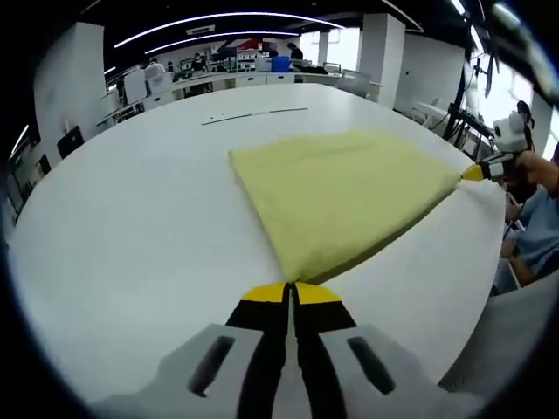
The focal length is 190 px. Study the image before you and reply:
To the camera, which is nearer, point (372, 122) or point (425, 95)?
point (372, 122)

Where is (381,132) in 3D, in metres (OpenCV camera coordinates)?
(0.217, -0.171, 0.367)

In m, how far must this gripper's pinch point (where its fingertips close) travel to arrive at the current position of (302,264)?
0.020

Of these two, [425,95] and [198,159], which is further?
[425,95]

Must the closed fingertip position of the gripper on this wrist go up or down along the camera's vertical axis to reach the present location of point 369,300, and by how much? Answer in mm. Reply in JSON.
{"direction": "down", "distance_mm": 22}

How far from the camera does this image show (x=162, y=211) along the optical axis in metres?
0.182

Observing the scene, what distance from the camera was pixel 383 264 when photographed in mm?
141

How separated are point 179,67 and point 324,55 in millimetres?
4433

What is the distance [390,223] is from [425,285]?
0.075 meters

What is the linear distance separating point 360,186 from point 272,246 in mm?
129

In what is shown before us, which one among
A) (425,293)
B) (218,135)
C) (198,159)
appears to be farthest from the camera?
(218,135)

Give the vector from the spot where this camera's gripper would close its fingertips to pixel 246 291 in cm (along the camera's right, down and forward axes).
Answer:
(-2.8, 1.4, 0.2)

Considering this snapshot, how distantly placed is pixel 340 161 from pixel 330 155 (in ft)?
0.070

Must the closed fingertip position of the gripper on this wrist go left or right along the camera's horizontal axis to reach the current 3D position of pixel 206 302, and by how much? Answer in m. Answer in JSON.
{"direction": "left", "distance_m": 0.059}

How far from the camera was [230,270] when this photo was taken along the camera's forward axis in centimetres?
13.8

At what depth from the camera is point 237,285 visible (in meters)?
0.128

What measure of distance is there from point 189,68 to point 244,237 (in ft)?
20.097

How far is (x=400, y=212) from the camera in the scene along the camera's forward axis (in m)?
0.180

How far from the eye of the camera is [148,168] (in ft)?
0.823

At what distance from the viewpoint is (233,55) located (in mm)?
3994

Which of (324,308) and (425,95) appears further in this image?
(425,95)

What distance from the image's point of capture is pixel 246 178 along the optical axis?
223 millimetres

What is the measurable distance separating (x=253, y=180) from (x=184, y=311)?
0.163 m

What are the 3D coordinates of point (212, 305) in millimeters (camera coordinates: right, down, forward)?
(-56, 74, 115)

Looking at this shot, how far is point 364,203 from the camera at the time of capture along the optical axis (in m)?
0.188

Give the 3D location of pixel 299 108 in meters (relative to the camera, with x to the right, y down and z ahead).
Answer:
(0.031, -0.269, 0.462)

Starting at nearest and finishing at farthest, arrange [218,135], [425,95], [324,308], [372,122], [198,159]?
[324,308] → [198,159] → [218,135] → [372,122] → [425,95]
